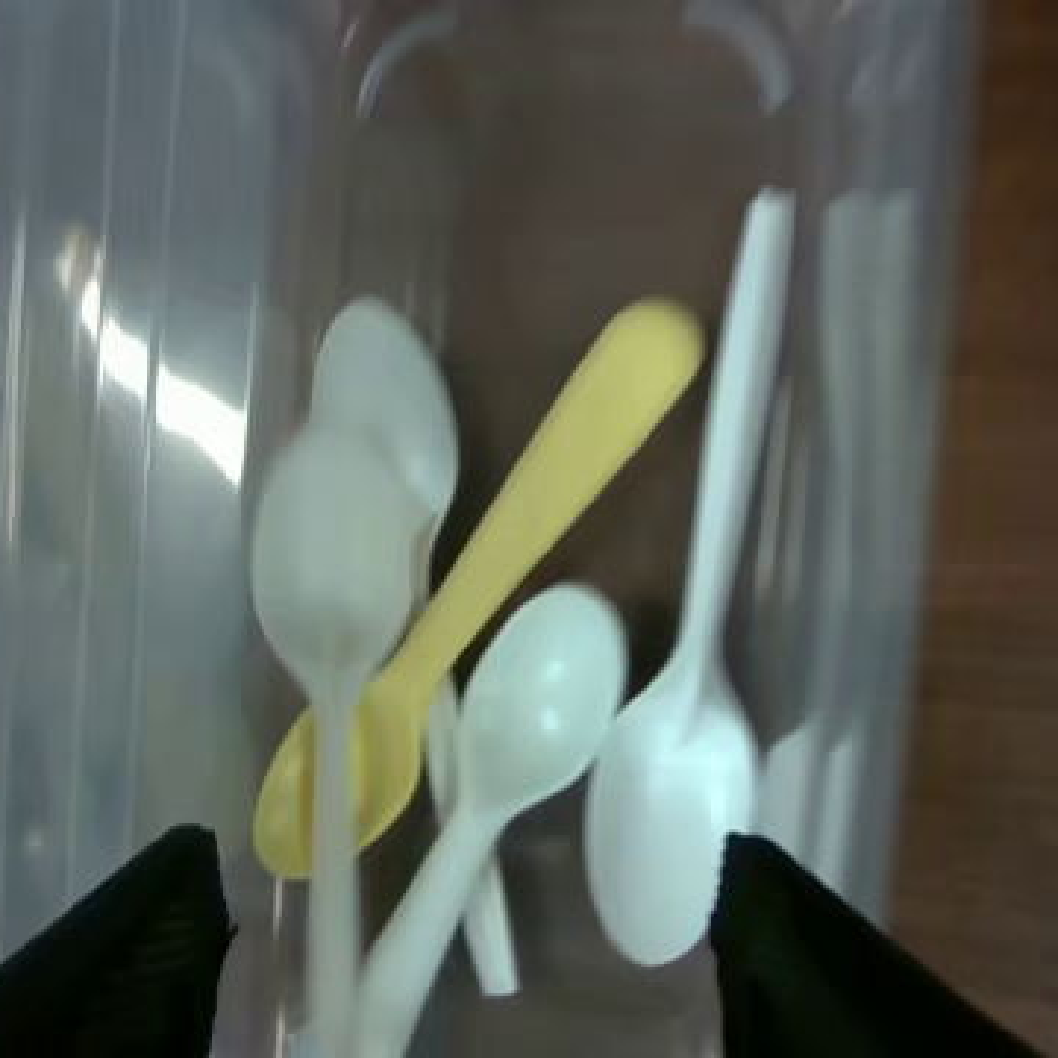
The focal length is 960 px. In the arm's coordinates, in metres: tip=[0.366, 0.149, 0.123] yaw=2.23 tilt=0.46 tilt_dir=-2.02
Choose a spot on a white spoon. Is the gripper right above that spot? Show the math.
White spoon: at (551, 671)
Spot straight below the gripper: (586, 678)
Error right in the picture ≈ -0.008 m
Error up in the picture ≈ 0.001 m
Picture right, in the arm's axes = (cos(yaw), sin(yaw)) = (cos(2.23), sin(2.23)) = (-0.612, 0.790)
Picture up, in the arm's axes = (-sin(yaw), cos(yaw)) = (-0.790, -0.612)
Move = error right × picture right + error up × picture up = -0.008 × (-0.612, 0.790) + 0.001 × (-0.790, -0.612) = (0.004, -0.007) m
New position = tip + move = (0.366, 0.149) + (0.004, -0.007) = (0.370, 0.142) m
Length of the move = √(0.004² + (-0.007)²) = 0.008 m
Lined up (within 0.02 m)? 0.008 < 0.02, so yes
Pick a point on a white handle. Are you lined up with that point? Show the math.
White handle: at (759, 277)
Spot straight below the gripper: (586, 678)
Error right in the picture ≈ 0.037 m
Error up in the picture ≈ 0.088 m
Picture right, in the arm's axes = (cos(yaw), sin(yaw)) = (cos(2.23), sin(2.23)) = (-0.612, 0.790)
Picture up, in the arm's axes = (-sin(yaw), cos(yaw)) = (-0.790, -0.612)
Move = error right × picture right + error up × picture up = 0.037 × (-0.612, 0.790) + 0.088 × (-0.790, -0.612) = (-0.092, -0.025) m
New position = tip + move = (0.366, 0.149) + (-0.092, -0.025) = (0.274, 0.124) m
Length of the move = √((-0.092)² + (-0.025)²) = 0.095 m
Lined up (within 0.02 m)? 0.095 ≥ 0.02, so no
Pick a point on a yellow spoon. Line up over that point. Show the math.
Yellow spoon: at (642, 362)
Spot straight below the gripper: (586, 678)
Error right in the picture ≈ 0.012 m
Error up in the picture ≈ 0.069 m
Picture right, in the arm's axes = (cos(yaw), sin(yaw)) = (cos(2.23), sin(2.23)) = (-0.612, 0.790)
Picture up, in the arm's axes = (-sin(yaw), cos(yaw)) = (-0.790, -0.612)
Move = error right × picture right + error up × picture up = 0.012 × (-0.612, 0.790) + 0.069 × (-0.790, -0.612) = (-0.062, -0.033) m
New position = tip + move = (0.366, 0.149) + (-0.062, -0.033) = (0.304, 0.116) m
Length of the move = √((-0.062)² + (-0.033)²) = 0.070 m
Lined up before moving (within 0.02 m)? 0.070 ≥ 0.02, so no
